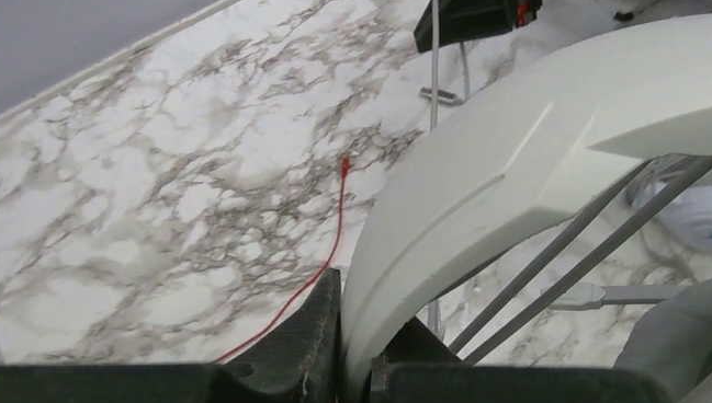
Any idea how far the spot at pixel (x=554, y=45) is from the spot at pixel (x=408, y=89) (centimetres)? ~21.3 centimetres
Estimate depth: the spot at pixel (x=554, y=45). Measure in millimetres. ~641 millimetres
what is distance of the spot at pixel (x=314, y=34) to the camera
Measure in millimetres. ~677 millimetres
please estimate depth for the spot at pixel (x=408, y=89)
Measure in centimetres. ~63.2 centimetres
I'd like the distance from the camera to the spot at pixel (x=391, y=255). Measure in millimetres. ~89 millimetres
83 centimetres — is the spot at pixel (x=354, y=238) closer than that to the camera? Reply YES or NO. YES
